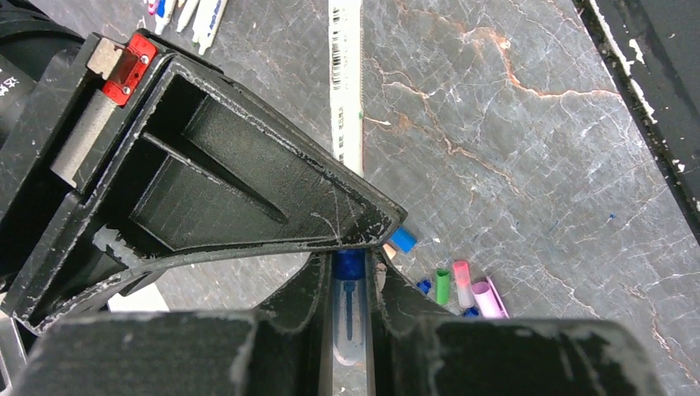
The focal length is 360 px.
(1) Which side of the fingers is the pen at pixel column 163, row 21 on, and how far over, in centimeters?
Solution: 21.7 centimeters left
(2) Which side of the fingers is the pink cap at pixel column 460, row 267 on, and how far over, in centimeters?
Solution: 9.0 centimeters right
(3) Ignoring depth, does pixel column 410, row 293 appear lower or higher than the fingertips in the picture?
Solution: lower
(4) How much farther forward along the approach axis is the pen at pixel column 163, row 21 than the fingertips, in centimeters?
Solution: 33.9 centimeters
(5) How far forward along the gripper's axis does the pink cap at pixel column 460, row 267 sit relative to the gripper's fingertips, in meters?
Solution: 0.065 meters
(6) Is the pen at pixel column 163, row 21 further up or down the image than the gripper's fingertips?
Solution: up
